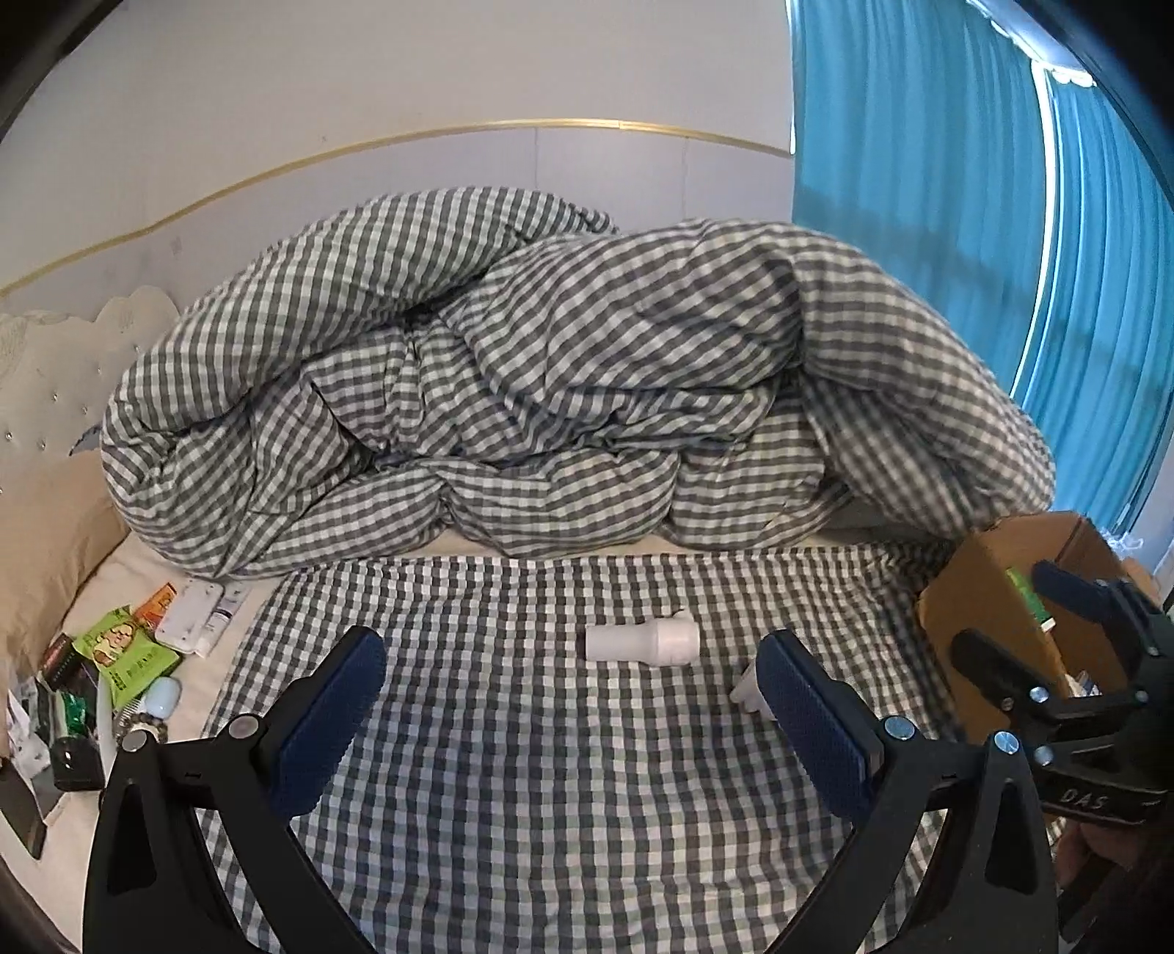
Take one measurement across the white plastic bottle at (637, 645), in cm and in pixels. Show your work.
True size ≈ 9.9 cm
Endpoints: (586, 655), (700, 635)
Size in the image = √((700 - 586)² + (655 - 635)²) = 116 px
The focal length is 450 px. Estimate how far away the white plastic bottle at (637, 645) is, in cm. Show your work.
Depth = focal length × true size / size in the image = 450 × 9.9 / 116 = 38.4 cm
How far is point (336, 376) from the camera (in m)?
0.405
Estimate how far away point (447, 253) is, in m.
0.391
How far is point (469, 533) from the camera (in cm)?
50.8
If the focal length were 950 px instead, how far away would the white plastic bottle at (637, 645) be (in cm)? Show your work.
Depth = focal length × true size / size in the image = 950 × 9.9 / 116 = 81.1 cm
